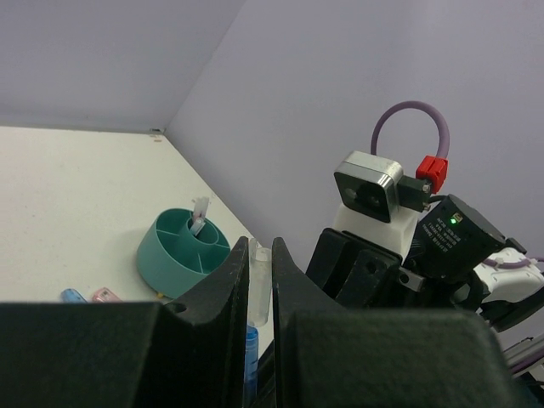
Query: Work out how far the spot at (513, 350) is from the camera's viewpoint. Give it in centimetres. Number only.
Result: 68.6
Query: Who is nearer to the camera, the spot at (135, 120) or the spot at (501, 175)?
Result: spot at (501, 175)
Query: Estimate the camera's range to the spot at (420, 286). Give it in centimetres. Number only.
Result: 20.6
Query: Say how far the spot at (513, 350) is from the spot at (420, 286). Give it in centimetres. Number only.
Result: 67.6
Query: Figure out whether the spot at (182, 24) or the spot at (352, 249) is nearer the camera.
Result: spot at (352, 249)
Query: Find the distance between the spot at (383, 213) and the camera. Give it in centimetres. Number only.
Result: 22.1
